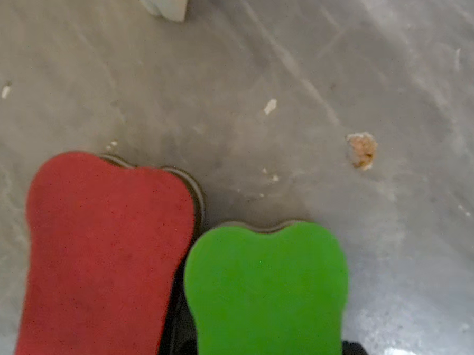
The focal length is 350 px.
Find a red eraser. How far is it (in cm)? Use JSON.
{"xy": [101, 294], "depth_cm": 8.7}
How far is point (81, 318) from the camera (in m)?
0.087
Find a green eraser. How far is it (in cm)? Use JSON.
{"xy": [267, 282], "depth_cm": 8.4}
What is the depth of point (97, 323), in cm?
8.7
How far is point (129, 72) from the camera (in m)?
0.103
